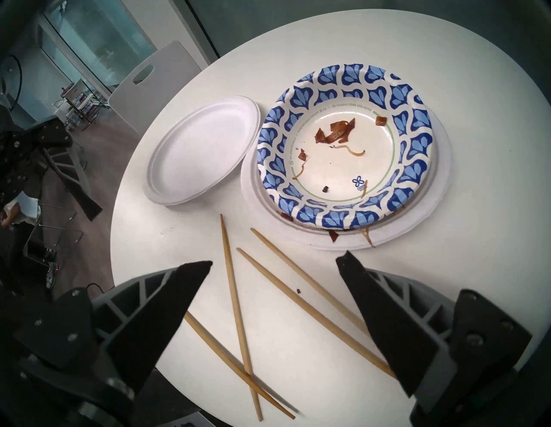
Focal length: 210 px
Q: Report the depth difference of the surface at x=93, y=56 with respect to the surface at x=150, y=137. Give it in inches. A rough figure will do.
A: 78in
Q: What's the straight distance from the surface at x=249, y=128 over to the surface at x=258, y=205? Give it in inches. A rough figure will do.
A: 6in
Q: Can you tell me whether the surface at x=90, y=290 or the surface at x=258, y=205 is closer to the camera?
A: the surface at x=258, y=205
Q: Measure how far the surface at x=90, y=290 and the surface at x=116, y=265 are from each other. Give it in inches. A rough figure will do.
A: 68in
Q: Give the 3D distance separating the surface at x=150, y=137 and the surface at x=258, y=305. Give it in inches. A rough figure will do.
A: 20in
